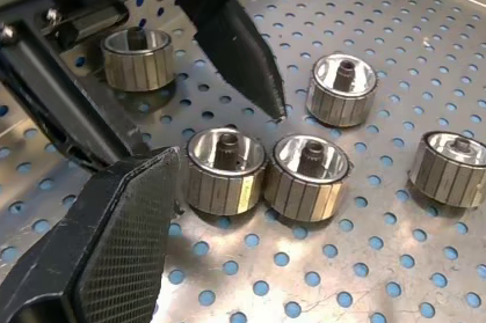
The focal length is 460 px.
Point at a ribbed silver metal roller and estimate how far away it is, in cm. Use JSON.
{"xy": [451, 169], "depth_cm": 19.8}
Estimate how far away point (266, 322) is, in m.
0.172
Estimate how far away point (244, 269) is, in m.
0.185
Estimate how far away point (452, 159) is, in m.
0.198
